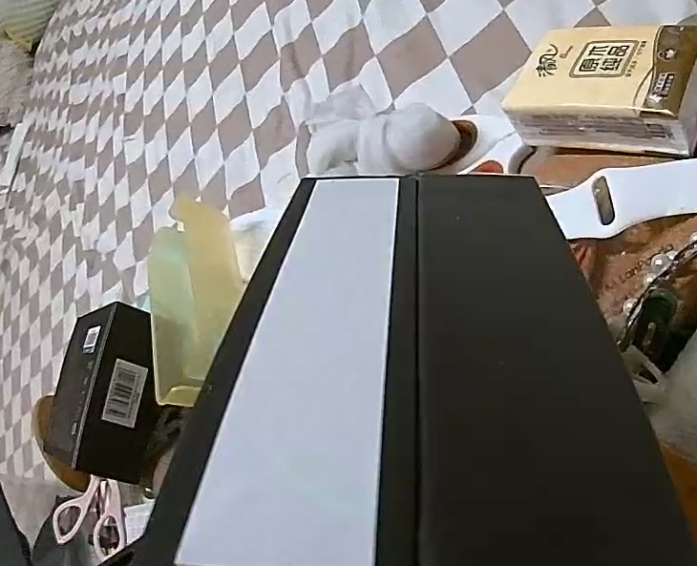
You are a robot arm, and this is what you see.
**Question:** What distance is the tissue pack @ (610, 81) from the camera at?
A. 18 cm
B. 37 cm
**Answer:** A

**Question:** So how far away from us is the small black barcode box @ (104, 387) in this picture?
A. 64 cm
B. 7 cm
C. 30 cm
D. 14 cm
**Answer:** C

**Question:** Who is nearer to the camera, the spot at (475, 159) or the white panel @ (304, 408)?
A. the spot at (475, 159)
B. the white panel @ (304, 408)
**Answer:** B

**Question:** Quick check: how far is the spot at (425, 166) from the white panel @ (304, 408)?
A. 20 cm
B. 6 cm
C. 11 cm
**Answer:** A

**Question:** closest to cam between the spot at (633, 249) and the spot at (349, 322)?
A. the spot at (633, 249)
B. the spot at (349, 322)
**Answer:** B

**Question:** Please report the distance between the lens and the spot at (466, 93).
A. 27 cm
B. 50 cm
**Answer:** A

